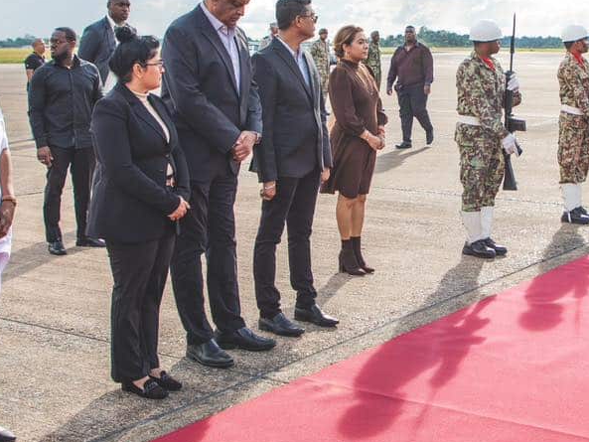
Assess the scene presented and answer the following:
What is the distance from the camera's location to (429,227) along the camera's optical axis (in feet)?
29.0

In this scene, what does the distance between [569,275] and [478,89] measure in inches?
70.7

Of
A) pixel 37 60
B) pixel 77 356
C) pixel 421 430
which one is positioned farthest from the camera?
pixel 37 60

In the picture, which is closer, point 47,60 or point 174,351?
point 174,351

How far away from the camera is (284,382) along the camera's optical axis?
4.85 meters

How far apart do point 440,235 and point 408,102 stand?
701 cm

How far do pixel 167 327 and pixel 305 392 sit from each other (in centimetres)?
143

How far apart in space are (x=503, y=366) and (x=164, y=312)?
2.29m

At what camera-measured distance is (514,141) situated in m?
8.05

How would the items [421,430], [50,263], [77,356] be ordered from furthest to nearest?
[50,263]
[77,356]
[421,430]

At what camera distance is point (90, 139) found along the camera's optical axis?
26.9 feet

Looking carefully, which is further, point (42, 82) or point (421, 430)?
point (42, 82)

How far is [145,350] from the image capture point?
4.72 meters

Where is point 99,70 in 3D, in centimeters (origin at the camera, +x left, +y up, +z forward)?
(182, 142, 882)

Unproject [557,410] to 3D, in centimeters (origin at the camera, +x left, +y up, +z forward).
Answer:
(-125, -90, 438)

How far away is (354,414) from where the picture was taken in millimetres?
4380

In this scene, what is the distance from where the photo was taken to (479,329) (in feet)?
18.6

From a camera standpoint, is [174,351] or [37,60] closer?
[174,351]

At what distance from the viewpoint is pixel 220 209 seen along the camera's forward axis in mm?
5182

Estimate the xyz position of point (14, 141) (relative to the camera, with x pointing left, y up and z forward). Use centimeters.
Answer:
(491, 142, 1677)

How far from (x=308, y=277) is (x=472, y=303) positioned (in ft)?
3.86

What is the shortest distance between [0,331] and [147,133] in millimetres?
2053

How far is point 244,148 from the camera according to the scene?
16.8 ft
